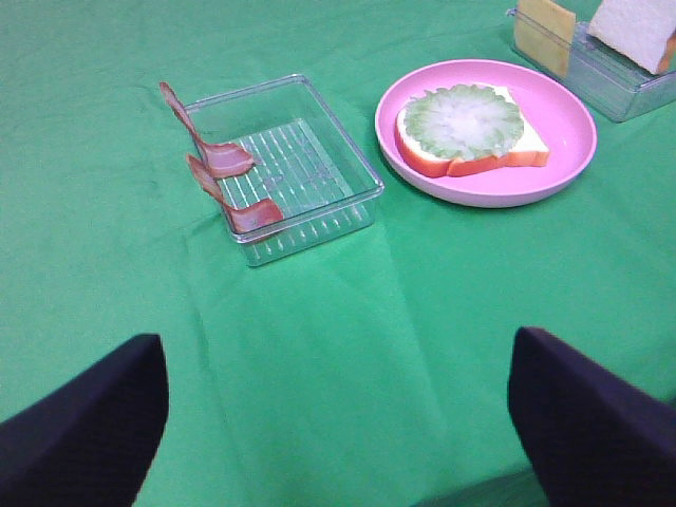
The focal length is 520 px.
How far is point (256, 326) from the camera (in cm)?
40.7
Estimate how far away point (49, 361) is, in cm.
39.4
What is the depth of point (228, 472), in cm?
33.9
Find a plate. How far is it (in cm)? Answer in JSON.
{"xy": [562, 120], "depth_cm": 53.4}
